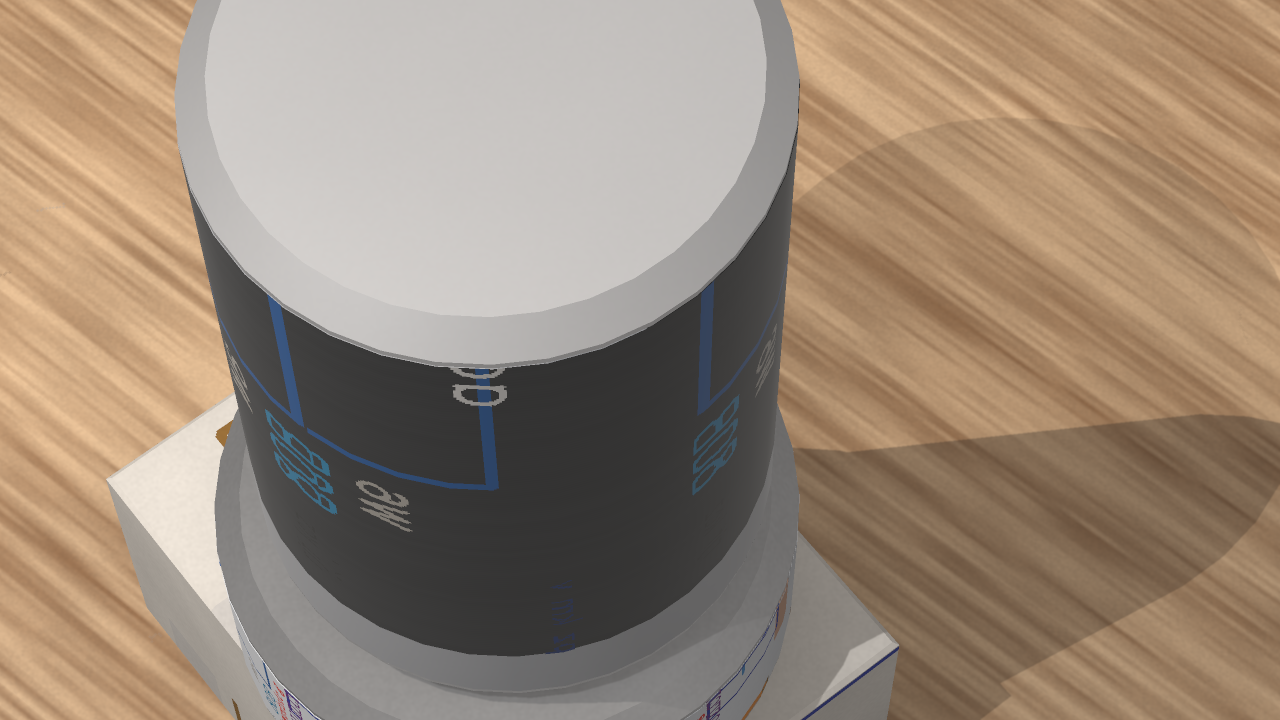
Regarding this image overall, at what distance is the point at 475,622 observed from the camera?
1.563 feet

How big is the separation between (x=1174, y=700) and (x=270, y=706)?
159mm

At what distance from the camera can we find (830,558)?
0.609 metres

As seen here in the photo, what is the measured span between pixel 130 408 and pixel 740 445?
18.5 centimetres

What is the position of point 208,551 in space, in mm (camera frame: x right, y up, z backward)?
(-66, -29, -551)

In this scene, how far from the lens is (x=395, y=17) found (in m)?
0.424

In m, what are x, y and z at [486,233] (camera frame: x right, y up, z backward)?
(-0.018, 0.014, -0.411)

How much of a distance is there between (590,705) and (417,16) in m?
0.120

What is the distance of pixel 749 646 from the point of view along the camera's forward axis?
0.510m

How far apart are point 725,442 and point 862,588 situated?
0.153m

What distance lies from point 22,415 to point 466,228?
0.228m

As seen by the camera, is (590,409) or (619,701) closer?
(590,409)

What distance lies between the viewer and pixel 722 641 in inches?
19.97

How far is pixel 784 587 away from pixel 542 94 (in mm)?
119

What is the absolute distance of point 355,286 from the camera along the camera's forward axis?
408mm

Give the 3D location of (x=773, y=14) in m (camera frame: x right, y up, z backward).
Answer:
(0.016, 0.041, -0.426)

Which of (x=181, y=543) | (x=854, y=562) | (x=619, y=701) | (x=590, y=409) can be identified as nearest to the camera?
(x=590, y=409)

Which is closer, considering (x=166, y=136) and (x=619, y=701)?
(x=619, y=701)

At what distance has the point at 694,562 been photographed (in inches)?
19.02

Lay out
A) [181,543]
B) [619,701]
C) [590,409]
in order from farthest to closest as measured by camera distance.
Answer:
[181,543], [619,701], [590,409]

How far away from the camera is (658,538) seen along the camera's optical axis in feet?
1.530

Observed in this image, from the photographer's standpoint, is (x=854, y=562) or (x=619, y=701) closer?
(x=619, y=701)

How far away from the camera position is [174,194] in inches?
25.21
